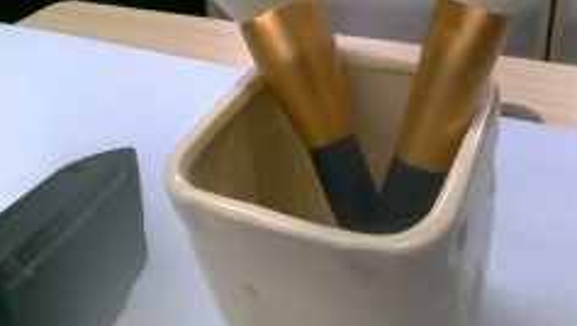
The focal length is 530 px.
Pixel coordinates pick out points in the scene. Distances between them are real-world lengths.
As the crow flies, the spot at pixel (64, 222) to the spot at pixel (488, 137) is 11.0 centimetres.
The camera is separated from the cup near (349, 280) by 12.7 centimetres.
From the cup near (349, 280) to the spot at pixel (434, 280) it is 2.0 centimetres.
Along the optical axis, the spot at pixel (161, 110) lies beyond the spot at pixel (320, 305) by 23.8 centimetres.
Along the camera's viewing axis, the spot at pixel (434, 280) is 12.5 centimetres out.
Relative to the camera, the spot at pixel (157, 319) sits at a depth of 24.7 centimetres.
